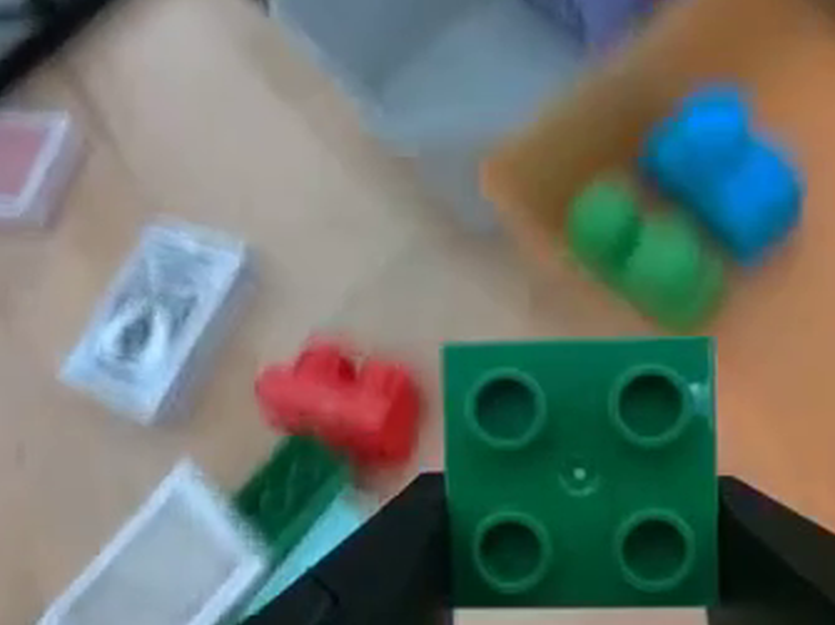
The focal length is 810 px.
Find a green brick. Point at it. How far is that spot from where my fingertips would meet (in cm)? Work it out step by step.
Where the fingertips would meet: pixel (581, 507), depth ~ 10.9 cm
Green brick: pixel (579, 417), depth ~ 9.1 cm
Forward = object depth - fingertip depth = 9.1 - 10.9 = -1.8 cm
Right of the fingertips ~ -0.2 cm
Down from the fingertips ~ -1.3 cm
Straight-line distance = sqrt(forward**2 + right**2 + down**2) = sqrt((-1.8)**2 + (-0.2)**2 + (-1.3)**2) = 2.2 cm
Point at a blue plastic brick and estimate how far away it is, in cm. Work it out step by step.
Location: (711, 165)
Edges: (674, 114), (786, 235)
Span in the image = sqrt((786 - 674)**2 + (235 - 114)**2) = 165 px
Actual span ~ 6.3 cm
Depth = focal length * actual span / span in the image = 810 * 6.3 / 165 = 30.9 cm
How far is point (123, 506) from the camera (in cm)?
36.5
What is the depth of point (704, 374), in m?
0.09
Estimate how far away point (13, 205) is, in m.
0.44
